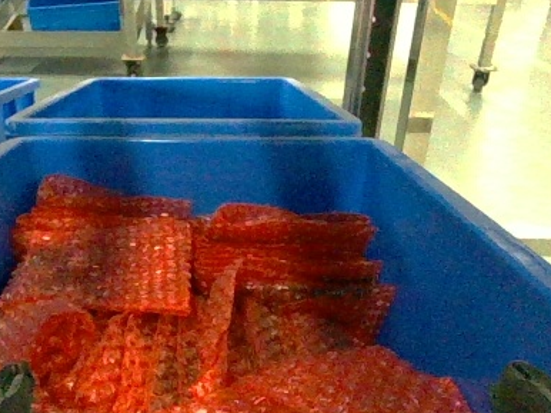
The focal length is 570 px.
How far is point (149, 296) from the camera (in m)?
0.387
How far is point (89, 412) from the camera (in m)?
0.289
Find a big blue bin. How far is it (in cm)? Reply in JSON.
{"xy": [119, 107], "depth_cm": 97.2}
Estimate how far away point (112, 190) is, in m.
0.510
